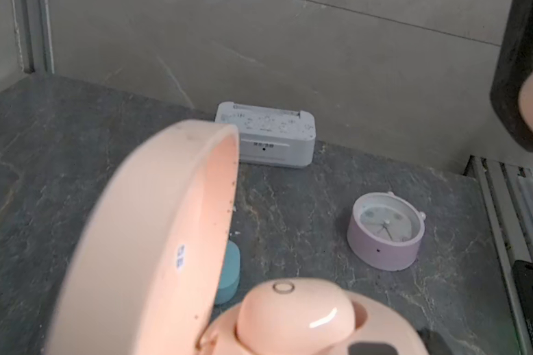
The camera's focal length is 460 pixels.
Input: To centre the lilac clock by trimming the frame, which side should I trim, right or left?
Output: left
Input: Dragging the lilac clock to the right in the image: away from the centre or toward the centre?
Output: away from the centre
